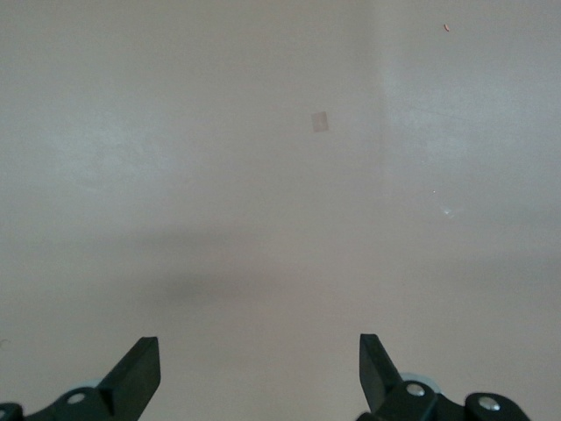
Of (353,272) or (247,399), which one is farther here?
(247,399)

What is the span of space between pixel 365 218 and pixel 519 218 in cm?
24.2

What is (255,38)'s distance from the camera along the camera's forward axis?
521 mm

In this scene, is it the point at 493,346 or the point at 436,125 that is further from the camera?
the point at 493,346

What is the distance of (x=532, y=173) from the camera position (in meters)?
0.522

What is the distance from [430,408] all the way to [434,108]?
0.511 metres

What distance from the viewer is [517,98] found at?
1.672 ft

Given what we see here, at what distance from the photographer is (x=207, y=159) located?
0.549 meters

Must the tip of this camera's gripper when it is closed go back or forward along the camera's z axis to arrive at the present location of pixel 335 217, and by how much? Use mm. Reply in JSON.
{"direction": "forward", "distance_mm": 384}

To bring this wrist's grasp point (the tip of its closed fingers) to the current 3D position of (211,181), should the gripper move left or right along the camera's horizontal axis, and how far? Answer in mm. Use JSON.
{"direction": "left", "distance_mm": 106}

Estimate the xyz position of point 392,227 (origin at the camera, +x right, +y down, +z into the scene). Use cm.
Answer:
(17.5, 2.1, 54.5)

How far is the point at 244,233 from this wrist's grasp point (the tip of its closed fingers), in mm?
401

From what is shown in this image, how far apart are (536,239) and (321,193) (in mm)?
350

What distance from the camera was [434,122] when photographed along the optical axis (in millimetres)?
521

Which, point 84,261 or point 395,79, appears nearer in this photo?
point 395,79

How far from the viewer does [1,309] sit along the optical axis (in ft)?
1.971

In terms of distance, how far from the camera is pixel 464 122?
51.9 cm

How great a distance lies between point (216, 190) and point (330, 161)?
0.621 feet

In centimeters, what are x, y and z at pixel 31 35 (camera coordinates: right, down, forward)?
(-40.1, -28.6, 53.9)

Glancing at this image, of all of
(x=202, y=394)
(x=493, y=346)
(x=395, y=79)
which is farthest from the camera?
(x=202, y=394)

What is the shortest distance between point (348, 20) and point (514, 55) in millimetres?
252

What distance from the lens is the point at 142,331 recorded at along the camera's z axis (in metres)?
0.592

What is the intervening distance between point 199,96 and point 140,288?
0.337 meters

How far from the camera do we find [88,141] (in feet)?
1.823

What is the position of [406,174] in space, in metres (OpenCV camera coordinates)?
(0.194, -0.063, 0.534)

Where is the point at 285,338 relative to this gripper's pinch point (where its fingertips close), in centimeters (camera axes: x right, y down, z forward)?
(1.4, 14.9, 41.4)

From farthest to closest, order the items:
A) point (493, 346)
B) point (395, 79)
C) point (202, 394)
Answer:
point (202, 394) > point (493, 346) > point (395, 79)
